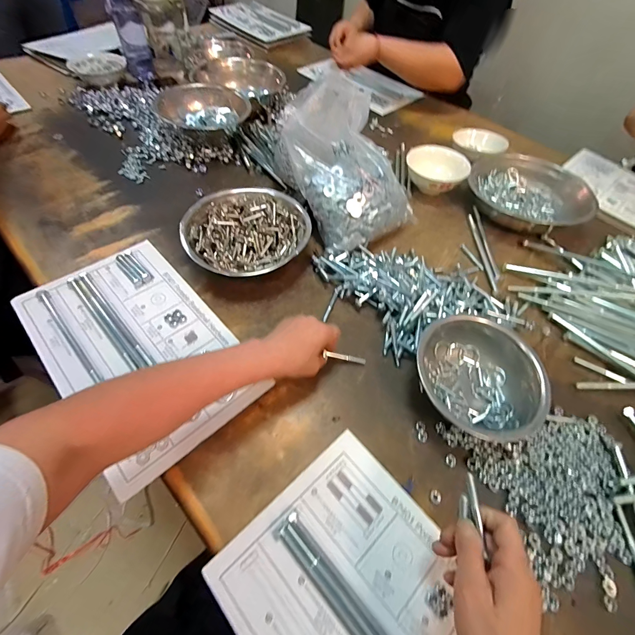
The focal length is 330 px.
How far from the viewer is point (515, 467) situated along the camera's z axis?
43.2 centimetres

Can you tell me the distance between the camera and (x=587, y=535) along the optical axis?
0.398m

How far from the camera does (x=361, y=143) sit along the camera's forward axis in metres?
0.631

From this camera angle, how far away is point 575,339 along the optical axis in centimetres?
56.0

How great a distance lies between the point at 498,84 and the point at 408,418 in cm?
208.1

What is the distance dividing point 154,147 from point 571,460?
1.014 m

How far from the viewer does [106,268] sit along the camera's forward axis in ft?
1.896

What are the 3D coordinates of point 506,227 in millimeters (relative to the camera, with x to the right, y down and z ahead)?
(419, -199, 731)

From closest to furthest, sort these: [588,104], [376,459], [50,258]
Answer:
[376,459] < [50,258] < [588,104]

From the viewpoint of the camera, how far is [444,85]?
98.3 centimetres

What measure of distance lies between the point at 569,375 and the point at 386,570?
413 millimetres

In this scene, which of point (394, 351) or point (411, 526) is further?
point (394, 351)

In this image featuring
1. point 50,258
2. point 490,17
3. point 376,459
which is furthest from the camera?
point 490,17

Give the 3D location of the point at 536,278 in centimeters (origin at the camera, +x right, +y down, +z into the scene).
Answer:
(43.5, -7.8, 65.7)

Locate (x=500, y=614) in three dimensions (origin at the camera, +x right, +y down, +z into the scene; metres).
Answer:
(0.135, 0.219, 0.244)

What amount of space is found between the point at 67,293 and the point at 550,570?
755mm

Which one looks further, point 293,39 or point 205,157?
point 293,39

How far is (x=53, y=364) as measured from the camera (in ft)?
1.518

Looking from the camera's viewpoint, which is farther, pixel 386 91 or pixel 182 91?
pixel 386 91

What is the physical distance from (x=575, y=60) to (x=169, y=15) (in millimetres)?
1795

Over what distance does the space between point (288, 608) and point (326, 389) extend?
246 mm

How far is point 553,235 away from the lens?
0.762 m

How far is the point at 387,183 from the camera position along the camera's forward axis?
61.1 cm
